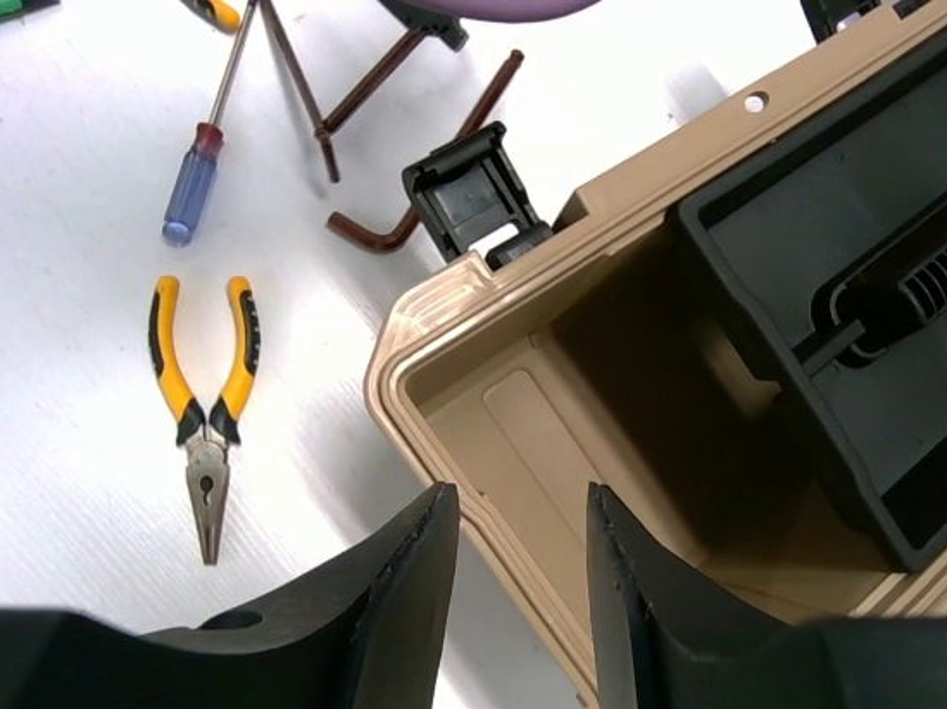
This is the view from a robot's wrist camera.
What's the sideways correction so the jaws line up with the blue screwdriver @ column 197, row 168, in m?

left: 0.203 m

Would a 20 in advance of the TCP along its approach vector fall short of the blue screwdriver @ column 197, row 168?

no

